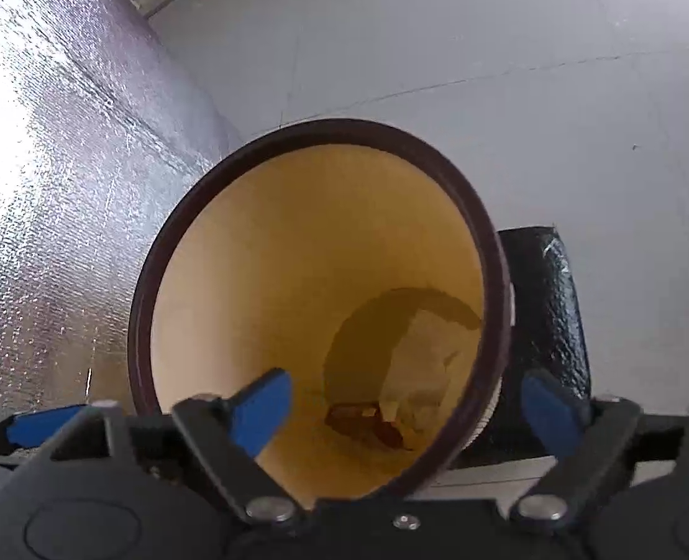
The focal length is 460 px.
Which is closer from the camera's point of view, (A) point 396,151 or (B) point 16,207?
(A) point 396,151

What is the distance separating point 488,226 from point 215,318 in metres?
0.223

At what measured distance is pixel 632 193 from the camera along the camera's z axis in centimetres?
67.9

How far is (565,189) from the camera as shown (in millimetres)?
732

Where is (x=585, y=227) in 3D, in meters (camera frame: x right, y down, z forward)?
(0.399, -0.086, 0.696)

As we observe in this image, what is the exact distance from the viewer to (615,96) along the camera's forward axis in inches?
29.56

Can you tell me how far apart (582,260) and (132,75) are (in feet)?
2.273

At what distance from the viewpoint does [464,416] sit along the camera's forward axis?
0.199m

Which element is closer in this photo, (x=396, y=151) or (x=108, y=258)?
(x=396, y=151)

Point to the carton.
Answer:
(360, 417)

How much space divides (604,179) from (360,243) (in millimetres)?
553

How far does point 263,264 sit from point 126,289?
0.485ft

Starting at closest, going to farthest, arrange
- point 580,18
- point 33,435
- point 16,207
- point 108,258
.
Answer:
point 33,435 < point 16,207 < point 108,258 < point 580,18

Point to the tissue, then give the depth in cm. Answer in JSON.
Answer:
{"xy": [422, 358], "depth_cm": 44.9}

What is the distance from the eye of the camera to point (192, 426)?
8.3 centimetres

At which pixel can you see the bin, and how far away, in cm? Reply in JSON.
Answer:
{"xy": [202, 227], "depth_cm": 32.5}

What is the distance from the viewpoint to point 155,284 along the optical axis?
0.309 m

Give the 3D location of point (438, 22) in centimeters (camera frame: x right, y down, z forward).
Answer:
(21.3, -63.1, 99.7)

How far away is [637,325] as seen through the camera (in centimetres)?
61.0

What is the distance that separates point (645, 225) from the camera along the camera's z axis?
0.652 metres
